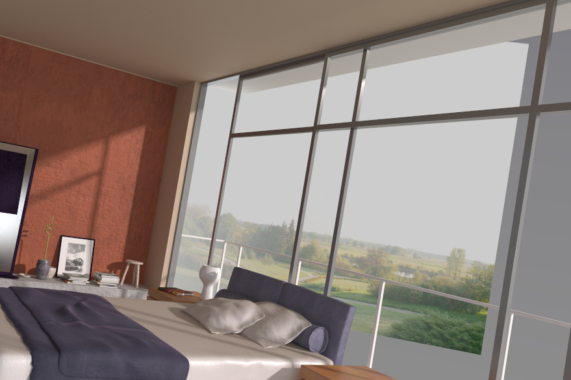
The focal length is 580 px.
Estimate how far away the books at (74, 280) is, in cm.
735.6
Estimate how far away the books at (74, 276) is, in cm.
735.0
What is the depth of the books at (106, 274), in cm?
753.5
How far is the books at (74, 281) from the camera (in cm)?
734.1
